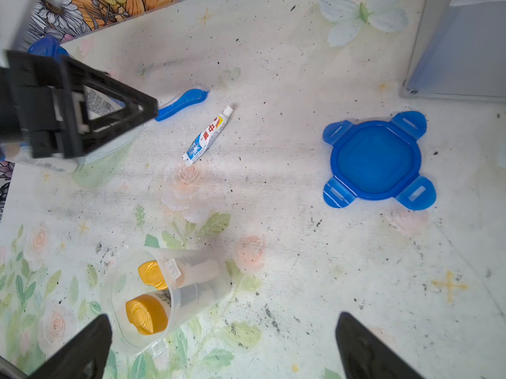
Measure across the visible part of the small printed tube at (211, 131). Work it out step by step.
True size ~ 10.7 cm
Opposite edges: (184, 162), (232, 109)
Apparent size = sqrt((232 - 184)**2 + (162 - 109)**2) = 72 px
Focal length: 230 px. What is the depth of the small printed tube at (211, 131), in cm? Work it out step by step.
Distance from the camera = focal length * true size / apparent size = 230 * 10.7 / 72 = 34.2 cm
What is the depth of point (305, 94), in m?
0.308
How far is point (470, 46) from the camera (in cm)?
18.2
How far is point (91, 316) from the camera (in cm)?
39.2
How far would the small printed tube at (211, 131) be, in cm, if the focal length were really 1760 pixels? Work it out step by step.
Distance from the camera = focal length * true size / apparent size = 1760 * 10.7 / 72 = 261.6 cm
